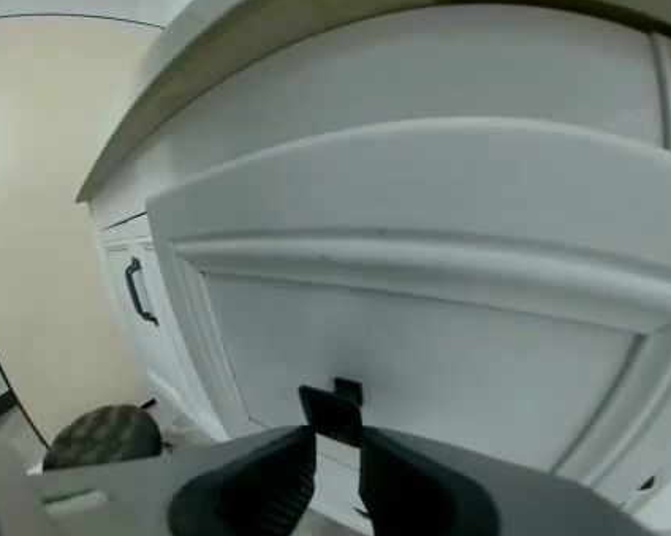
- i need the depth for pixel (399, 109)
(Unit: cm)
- 11.4 cm
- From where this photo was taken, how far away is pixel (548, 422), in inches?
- 4.0 in
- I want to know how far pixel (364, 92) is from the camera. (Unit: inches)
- 4.7 in
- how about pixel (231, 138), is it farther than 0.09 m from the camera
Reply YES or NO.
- YES
